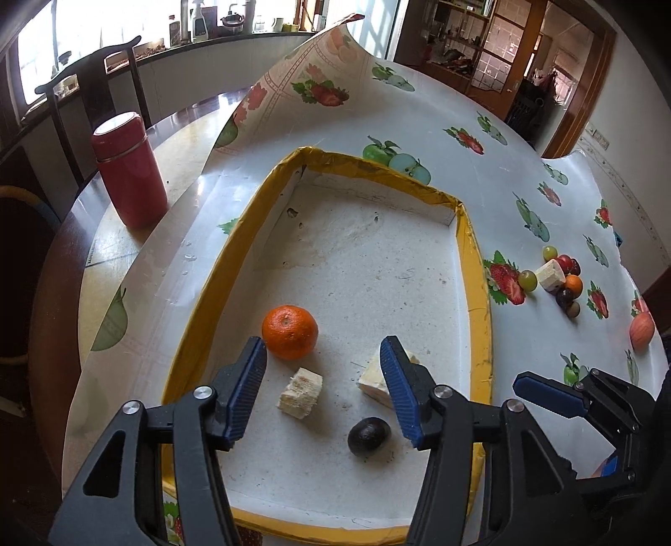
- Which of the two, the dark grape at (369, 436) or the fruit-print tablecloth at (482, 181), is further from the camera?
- The fruit-print tablecloth
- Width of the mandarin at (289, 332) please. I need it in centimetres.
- Roughly 3.5 cm
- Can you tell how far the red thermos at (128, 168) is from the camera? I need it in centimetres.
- Roughly 19.2 cm
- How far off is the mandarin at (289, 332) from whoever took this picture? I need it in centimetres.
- Roughly 14.9 cm
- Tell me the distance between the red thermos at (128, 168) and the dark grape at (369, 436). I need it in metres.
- Roughly 0.310 m
